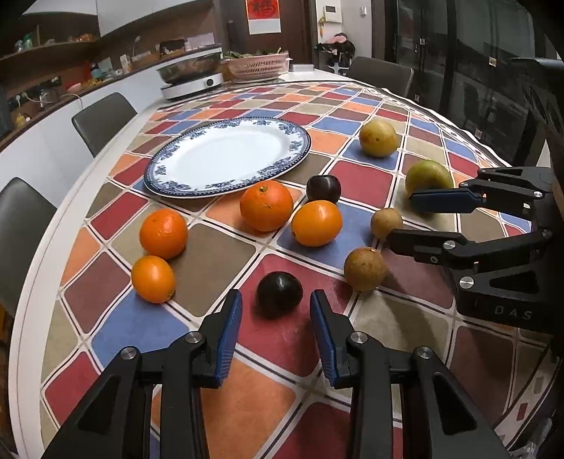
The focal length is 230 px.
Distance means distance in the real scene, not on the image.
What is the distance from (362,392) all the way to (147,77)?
85.61 inches

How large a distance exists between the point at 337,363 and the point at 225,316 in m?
0.05

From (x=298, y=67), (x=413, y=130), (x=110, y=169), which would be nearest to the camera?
(x=110, y=169)

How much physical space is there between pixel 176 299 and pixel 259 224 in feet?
0.27

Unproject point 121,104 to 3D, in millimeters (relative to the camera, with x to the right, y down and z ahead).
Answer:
(-713, -571, 702)

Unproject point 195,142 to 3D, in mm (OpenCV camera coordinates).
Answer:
(-132, -133, 308)

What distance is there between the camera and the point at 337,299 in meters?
0.14

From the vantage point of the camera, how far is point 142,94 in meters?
1.40

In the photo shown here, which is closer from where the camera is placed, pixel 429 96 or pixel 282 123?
pixel 282 123

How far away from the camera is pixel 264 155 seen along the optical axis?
0.26 meters

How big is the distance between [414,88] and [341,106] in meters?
1.56

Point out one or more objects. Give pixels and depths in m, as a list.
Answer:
- tablecloth (220,253): 0.166 m
- plate (176,165): 0.264 m

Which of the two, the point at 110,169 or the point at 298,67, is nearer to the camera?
the point at 110,169

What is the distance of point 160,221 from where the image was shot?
14.9 cm

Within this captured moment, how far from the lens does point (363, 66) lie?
29.08 inches

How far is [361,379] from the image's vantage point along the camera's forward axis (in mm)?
53

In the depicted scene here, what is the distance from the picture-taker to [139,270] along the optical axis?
0.411 feet

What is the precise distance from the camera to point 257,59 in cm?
60.9
